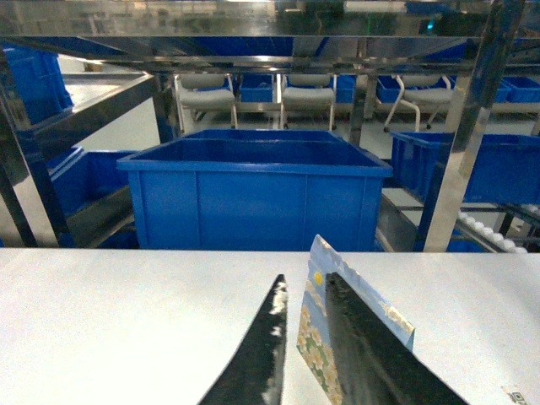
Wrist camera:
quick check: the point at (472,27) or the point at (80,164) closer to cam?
point at (472,27)
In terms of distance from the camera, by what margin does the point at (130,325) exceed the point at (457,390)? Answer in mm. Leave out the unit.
76
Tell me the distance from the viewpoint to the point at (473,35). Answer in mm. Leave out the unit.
397
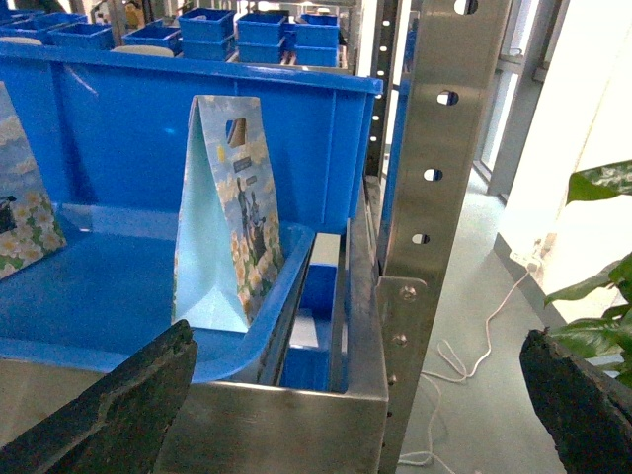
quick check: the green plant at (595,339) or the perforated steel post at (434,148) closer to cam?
perforated steel post
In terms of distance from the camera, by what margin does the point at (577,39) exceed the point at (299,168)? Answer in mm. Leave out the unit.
941
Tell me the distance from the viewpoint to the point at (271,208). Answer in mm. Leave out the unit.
347
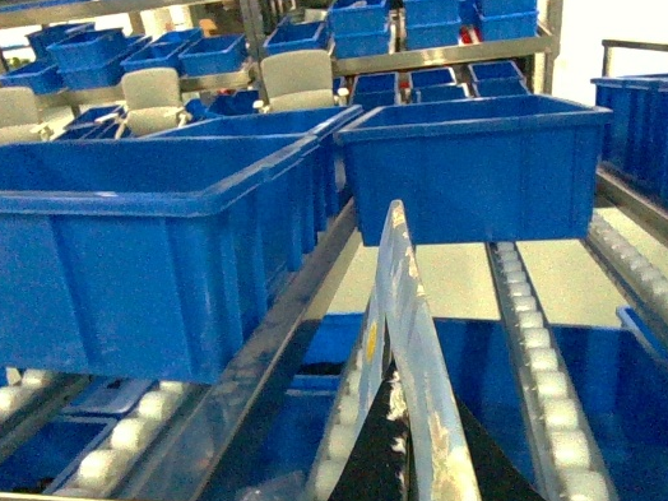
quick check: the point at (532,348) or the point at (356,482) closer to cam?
point at (356,482)
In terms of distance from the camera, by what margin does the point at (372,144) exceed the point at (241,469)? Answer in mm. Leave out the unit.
346
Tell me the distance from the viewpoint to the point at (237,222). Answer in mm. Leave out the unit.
448
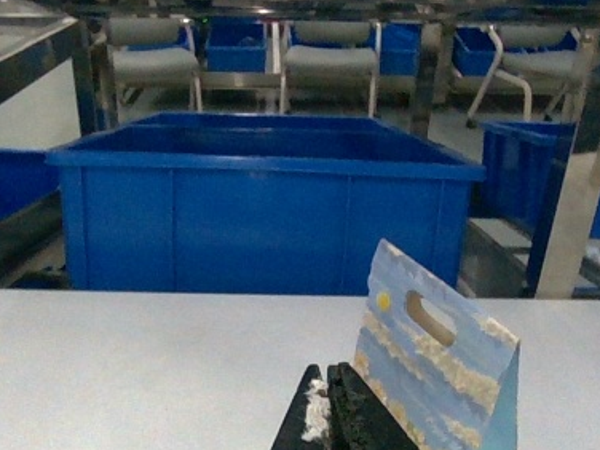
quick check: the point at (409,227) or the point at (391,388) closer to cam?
point at (391,388)
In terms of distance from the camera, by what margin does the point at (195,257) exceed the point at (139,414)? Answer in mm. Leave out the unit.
221
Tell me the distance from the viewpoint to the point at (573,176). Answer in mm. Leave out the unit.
619
